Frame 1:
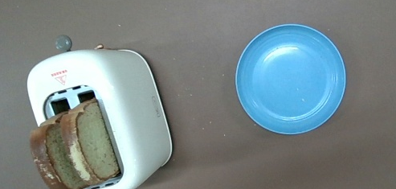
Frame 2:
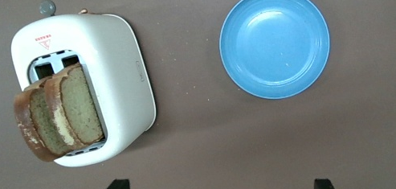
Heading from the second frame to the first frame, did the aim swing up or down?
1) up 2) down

1

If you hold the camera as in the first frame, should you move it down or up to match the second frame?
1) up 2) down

2

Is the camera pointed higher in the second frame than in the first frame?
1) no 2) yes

1

